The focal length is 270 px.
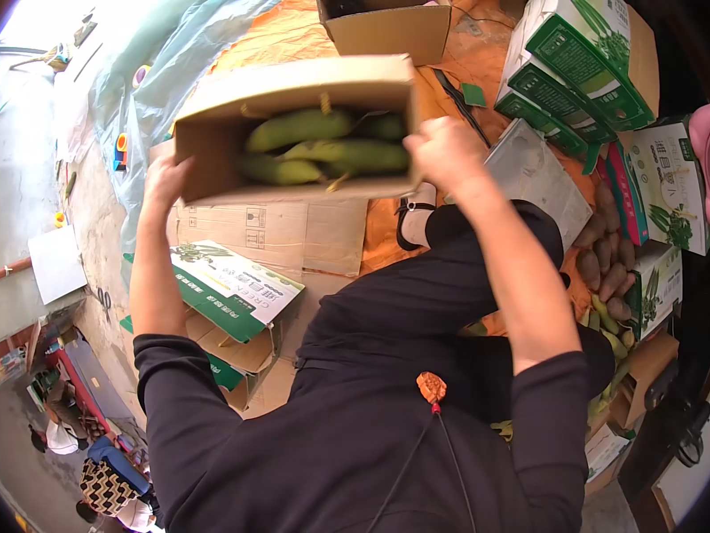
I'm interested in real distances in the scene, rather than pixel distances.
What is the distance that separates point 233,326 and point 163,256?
18.8cm

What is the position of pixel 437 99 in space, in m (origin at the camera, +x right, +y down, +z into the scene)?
(0.222, -0.440, 0.600)

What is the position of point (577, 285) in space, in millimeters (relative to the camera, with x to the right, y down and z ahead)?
(722, 63, 662)

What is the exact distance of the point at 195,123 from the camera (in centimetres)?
32.1

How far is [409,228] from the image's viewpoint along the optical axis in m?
0.610

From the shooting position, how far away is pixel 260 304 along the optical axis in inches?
21.82

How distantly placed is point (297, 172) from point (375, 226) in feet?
0.983

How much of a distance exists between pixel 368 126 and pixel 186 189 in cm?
32.3

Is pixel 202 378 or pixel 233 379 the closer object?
pixel 202 378

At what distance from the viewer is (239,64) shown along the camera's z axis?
0.625m

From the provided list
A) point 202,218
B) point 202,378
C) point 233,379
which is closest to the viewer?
point 202,378

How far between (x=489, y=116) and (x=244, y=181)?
63.3cm

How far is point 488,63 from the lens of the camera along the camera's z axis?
0.550 m

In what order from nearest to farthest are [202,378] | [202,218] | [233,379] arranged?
[202,378]
[233,379]
[202,218]

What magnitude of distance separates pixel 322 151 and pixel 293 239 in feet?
1.128

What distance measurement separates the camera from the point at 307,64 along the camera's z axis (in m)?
0.614

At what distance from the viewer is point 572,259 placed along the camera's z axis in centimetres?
64.7

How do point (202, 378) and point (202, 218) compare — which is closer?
point (202, 378)

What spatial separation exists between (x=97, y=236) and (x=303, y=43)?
4.085ft

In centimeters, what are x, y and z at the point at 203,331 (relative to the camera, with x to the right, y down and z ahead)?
(-37.1, 16.0, 58.0)

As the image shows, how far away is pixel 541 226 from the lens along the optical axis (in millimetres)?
284

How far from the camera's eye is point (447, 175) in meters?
0.244
